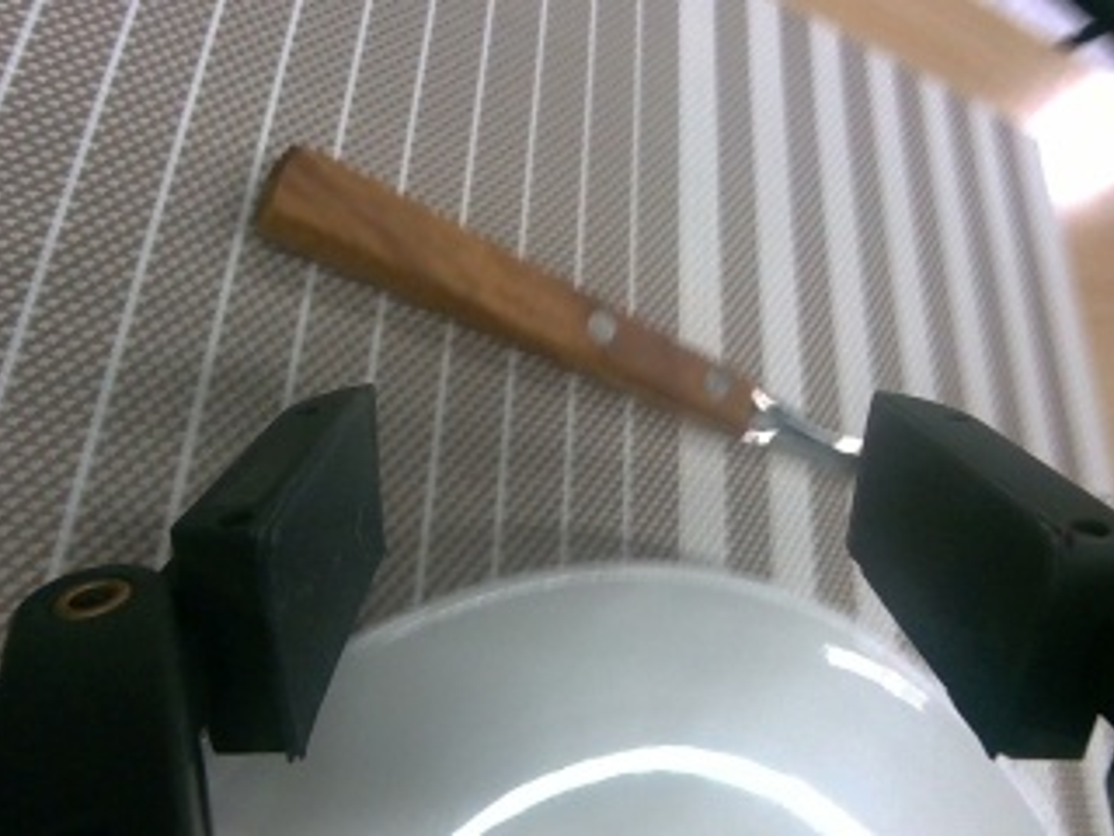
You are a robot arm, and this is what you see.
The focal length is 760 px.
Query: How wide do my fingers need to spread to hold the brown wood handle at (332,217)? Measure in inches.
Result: approximately 0.5in
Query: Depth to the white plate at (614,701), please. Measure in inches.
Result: approximately 4.8in
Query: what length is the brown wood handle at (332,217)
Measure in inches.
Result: approximately 3.9in
